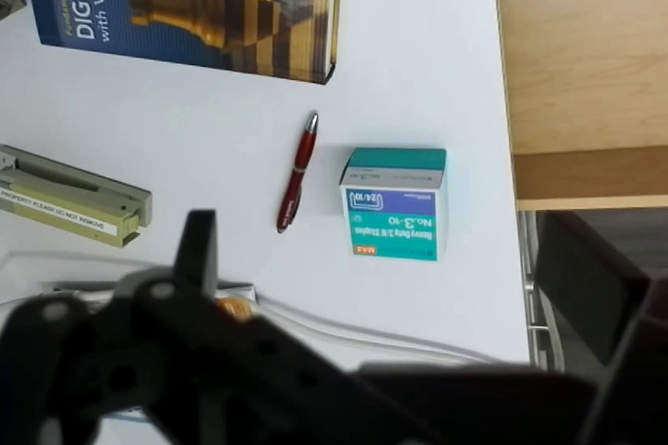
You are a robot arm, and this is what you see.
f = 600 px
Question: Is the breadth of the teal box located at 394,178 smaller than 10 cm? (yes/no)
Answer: Yes.

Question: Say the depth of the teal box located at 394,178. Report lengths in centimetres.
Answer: 45.4 cm.

